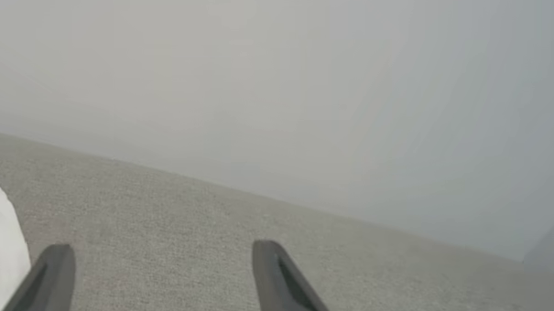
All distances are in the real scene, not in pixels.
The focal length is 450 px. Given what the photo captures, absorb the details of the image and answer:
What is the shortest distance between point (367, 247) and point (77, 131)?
373 mm

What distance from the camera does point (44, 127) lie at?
0.530m

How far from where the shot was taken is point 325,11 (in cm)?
53.6

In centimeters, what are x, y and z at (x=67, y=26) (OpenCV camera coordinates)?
(-23.4, -14.9, 47.7)

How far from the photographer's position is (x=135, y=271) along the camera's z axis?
0.907 ft

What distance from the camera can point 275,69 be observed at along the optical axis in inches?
21.96

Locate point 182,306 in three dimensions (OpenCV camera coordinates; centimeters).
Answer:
(-5.7, 9.3, 26.5)

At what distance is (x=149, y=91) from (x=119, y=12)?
0.324 feet

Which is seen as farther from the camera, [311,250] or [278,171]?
[278,171]

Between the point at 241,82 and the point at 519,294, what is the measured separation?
1.149 feet

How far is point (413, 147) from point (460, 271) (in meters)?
0.256

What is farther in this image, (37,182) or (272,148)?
(272,148)

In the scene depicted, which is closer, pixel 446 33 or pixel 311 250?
pixel 311 250

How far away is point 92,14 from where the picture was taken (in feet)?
1.560

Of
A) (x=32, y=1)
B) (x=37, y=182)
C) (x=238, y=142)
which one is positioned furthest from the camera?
(x=238, y=142)

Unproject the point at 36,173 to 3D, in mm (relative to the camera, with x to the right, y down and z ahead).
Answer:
(-192, 14, 330)

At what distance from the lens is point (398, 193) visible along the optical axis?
69.5cm

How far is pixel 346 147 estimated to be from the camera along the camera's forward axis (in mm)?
637

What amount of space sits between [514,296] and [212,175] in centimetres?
35.5

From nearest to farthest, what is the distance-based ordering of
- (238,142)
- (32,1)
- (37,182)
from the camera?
(37,182), (32,1), (238,142)

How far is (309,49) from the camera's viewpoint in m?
0.555

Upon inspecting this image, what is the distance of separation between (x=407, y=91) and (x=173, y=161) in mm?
309

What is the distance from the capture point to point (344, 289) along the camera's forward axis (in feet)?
1.124
